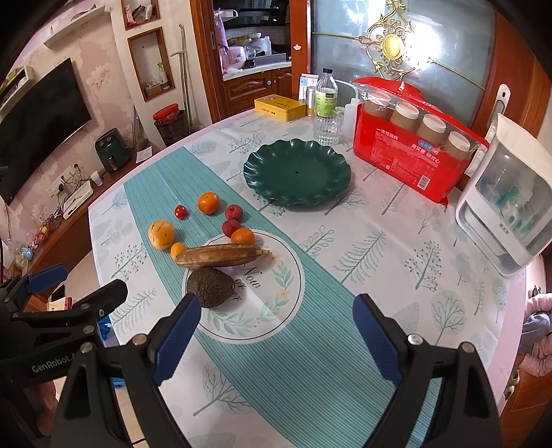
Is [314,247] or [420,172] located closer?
[314,247]

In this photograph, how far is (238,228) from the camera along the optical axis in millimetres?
371

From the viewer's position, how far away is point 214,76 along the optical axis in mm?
1029

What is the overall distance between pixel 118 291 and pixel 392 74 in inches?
30.52

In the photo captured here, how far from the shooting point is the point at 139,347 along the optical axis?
6.6 cm

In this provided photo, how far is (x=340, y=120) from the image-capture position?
49.2 cm

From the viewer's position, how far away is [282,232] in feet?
1.260

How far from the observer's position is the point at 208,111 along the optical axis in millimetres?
1318

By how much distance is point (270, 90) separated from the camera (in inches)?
58.15

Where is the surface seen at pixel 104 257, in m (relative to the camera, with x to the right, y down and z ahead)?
(-0.398, 0.047, 0.364)

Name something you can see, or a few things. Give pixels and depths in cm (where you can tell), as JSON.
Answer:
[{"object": "yellow-orange passion fruit", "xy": [161, 234], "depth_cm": 34.0}, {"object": "cherry tomato", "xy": [180, 211], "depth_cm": 40.0}, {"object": "empty dark green scalloped plate", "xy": [297, 171], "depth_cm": 47.1}, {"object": "yellow tin", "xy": [280, 109], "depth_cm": 61.6}, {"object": "glass", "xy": [328, 129]}, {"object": "brown banana", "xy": [221, 256], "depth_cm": 29.4}]

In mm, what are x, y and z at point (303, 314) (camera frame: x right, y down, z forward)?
(40, 115, 299)

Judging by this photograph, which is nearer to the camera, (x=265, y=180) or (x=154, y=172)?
(x=265, y=180)

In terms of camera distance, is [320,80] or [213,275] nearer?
[213,275]

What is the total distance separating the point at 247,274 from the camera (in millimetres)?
339

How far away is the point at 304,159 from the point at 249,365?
0.457m

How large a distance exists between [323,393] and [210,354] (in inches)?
6.78

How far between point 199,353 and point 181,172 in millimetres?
445
